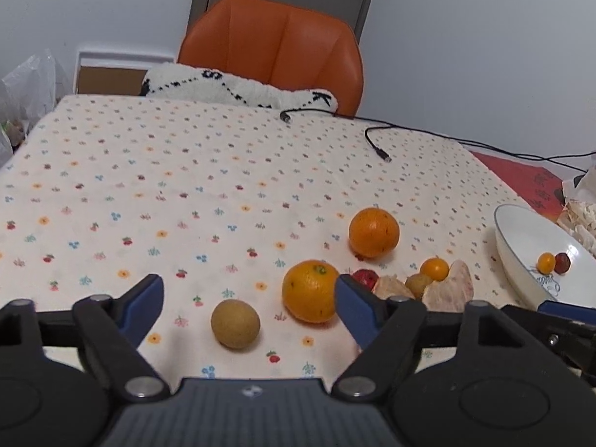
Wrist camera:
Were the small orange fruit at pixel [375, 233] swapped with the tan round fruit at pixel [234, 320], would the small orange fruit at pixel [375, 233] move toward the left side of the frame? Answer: Yes.
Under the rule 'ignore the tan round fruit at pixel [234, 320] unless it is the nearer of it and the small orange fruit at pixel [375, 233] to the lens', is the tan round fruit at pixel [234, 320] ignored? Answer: No.
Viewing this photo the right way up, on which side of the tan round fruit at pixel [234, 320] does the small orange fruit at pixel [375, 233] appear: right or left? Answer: Right.
